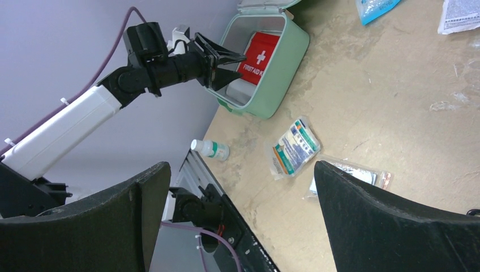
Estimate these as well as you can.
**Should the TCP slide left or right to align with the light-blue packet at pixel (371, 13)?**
Right!

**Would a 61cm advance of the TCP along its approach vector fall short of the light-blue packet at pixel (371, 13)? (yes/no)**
No.

